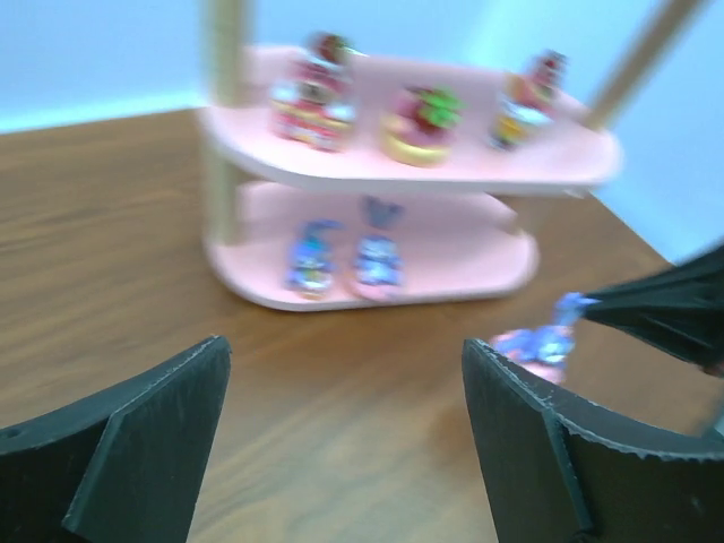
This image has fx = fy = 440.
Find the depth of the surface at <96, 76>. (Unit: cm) 54.7 cm.
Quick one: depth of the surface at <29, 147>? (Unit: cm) 50.7 cm.
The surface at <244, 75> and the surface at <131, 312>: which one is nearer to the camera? The surface at <244, 75>.
